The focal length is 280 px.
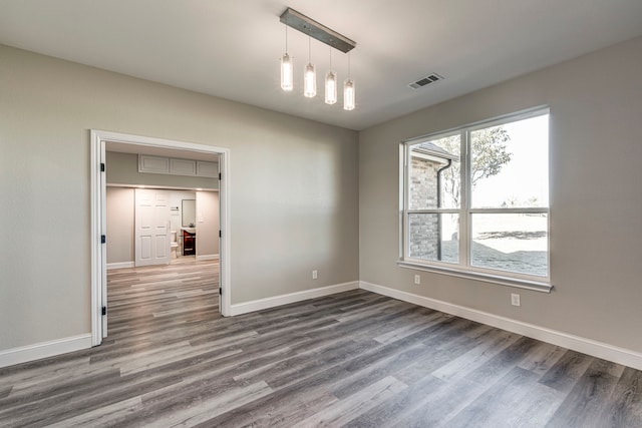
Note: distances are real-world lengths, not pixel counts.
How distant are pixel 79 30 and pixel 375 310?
418 cm

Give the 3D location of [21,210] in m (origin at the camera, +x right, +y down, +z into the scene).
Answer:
(-2.68, -0.03, 2.51)

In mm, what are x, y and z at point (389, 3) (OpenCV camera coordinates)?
(489, -1498, 1993)

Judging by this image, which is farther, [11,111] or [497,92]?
[497,92]

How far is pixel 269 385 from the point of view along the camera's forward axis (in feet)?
7.00

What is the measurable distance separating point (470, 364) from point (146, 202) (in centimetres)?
773

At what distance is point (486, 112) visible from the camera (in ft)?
10.8

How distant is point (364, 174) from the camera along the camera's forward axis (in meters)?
4.93

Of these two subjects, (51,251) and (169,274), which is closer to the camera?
(51,251)

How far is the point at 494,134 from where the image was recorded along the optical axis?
3344 mm

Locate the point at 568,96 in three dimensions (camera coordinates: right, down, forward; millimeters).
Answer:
(2397, -1138, 2717)

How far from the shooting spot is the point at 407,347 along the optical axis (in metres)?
2.75

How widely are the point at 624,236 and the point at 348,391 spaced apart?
8.78 feet

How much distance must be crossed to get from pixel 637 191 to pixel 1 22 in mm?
5277

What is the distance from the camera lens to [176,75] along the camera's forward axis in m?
3.00

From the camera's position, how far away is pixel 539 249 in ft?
9.71

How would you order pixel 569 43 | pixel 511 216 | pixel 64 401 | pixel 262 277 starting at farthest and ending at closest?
pixel 262 277
pixel 511 216
pixel 569 43
pixel 64 401

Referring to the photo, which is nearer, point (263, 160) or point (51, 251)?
point (51, 251)

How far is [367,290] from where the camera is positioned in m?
4.82

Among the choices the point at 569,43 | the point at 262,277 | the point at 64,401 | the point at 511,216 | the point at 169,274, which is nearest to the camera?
the point at 64,401

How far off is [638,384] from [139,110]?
508cm

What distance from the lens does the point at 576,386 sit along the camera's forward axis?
6.91ft

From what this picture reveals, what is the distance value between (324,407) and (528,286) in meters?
2.45
